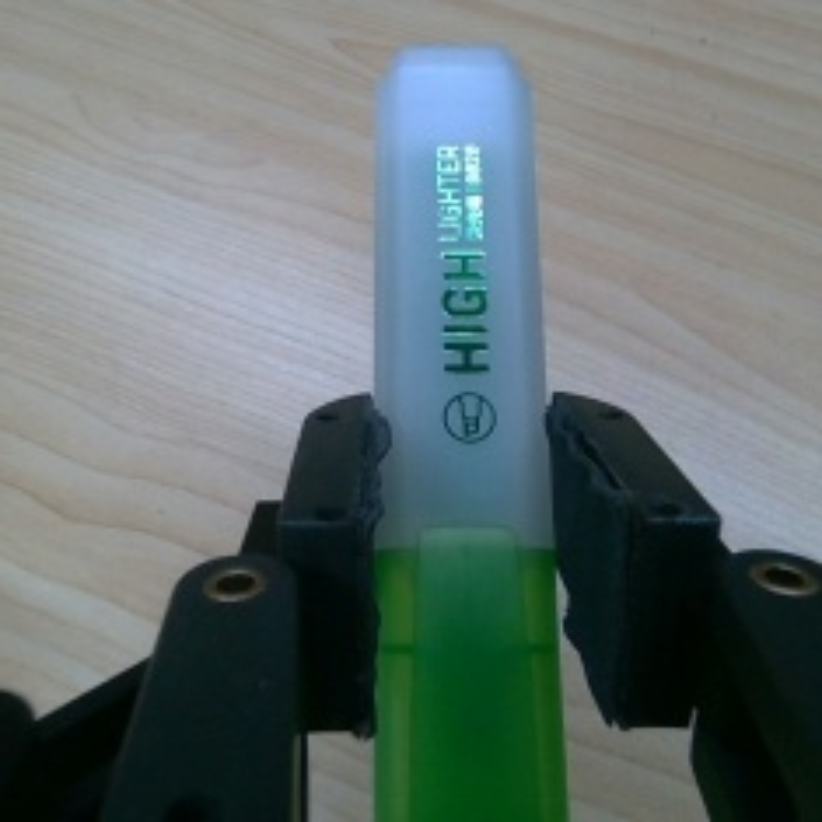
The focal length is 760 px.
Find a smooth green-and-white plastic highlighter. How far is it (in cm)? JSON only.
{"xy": [466, 631], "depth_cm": 8.4}
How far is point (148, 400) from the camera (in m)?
0.210
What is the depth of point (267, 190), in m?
0.242
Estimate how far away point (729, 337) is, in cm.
21.3
